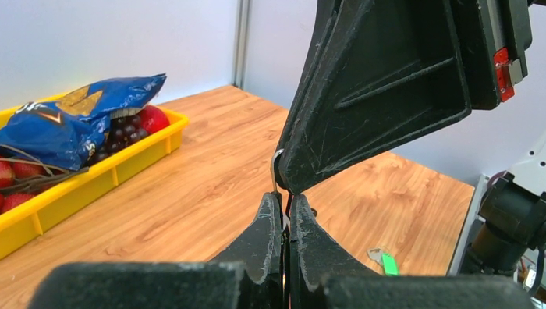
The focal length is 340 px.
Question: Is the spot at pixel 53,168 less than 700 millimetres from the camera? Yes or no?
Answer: yes

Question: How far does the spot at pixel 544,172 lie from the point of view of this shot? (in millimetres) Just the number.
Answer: 395

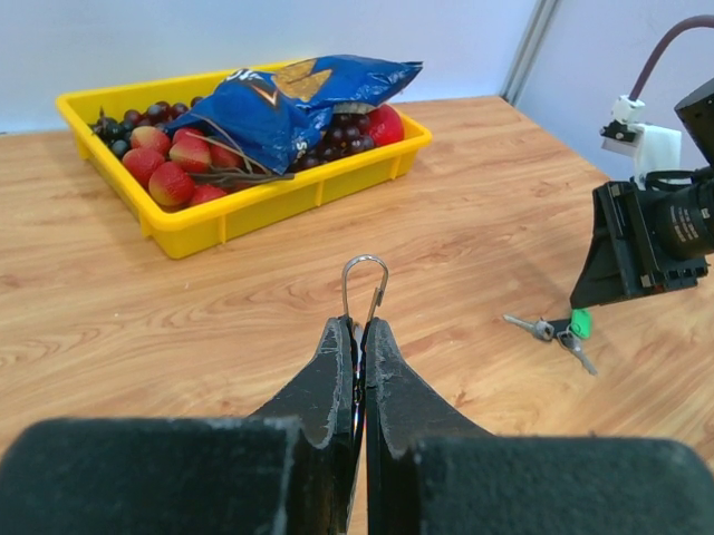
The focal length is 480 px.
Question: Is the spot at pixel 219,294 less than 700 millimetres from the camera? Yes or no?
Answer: yes

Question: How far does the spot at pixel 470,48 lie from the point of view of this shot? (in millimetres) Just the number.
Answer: 857

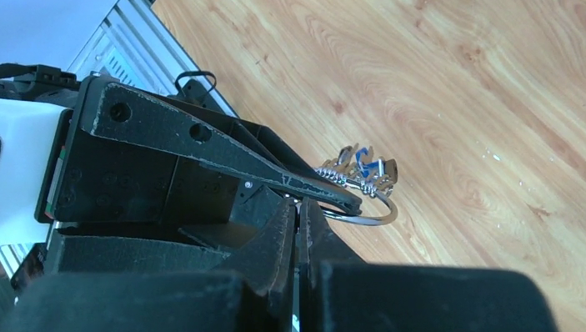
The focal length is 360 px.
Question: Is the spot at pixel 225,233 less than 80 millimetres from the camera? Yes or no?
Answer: no

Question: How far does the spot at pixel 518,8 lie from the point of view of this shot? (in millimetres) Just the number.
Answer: 395

